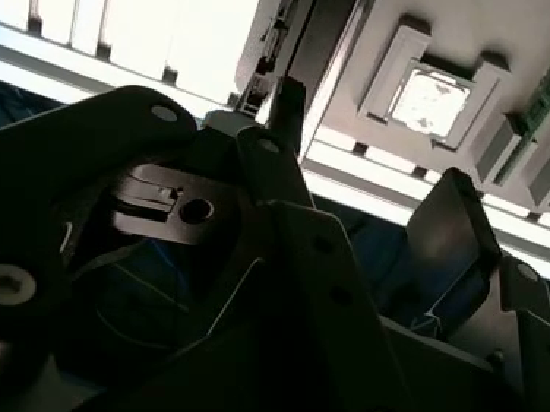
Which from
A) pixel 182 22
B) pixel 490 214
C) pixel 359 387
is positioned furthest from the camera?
pixel 490 214

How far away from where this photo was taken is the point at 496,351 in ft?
0.31

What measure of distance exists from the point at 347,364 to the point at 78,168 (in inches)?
1.88

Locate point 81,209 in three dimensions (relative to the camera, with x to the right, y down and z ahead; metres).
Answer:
(-0.029, 0.001, 0.089)

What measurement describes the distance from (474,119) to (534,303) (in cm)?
21.9

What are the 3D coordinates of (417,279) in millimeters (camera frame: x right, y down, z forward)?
(34, 18, 136)

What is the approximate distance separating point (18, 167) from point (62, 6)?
0.912ft

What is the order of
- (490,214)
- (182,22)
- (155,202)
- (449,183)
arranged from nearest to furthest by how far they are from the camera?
(155,202), (449,183), (182,22), (490,214)

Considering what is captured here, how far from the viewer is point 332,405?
2.54 inches

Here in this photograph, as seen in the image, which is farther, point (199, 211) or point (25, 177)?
point (199, 211)

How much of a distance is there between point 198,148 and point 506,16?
23.4 centimetres

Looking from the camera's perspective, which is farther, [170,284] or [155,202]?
[170,284]

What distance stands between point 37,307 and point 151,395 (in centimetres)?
1.6

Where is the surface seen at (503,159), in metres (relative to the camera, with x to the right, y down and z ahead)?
(0.123, -0.025, 0.301)

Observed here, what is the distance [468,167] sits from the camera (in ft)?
1.08

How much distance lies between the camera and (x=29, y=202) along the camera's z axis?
0.255 ft

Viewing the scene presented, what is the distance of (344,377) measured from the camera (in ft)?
0.22

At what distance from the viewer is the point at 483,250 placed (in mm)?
120

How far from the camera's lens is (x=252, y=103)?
173mm

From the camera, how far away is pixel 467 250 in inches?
4.87

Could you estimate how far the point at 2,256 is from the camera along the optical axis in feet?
0.23

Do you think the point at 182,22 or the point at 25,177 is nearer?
the point at 25,177

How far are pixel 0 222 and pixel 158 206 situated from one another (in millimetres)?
34
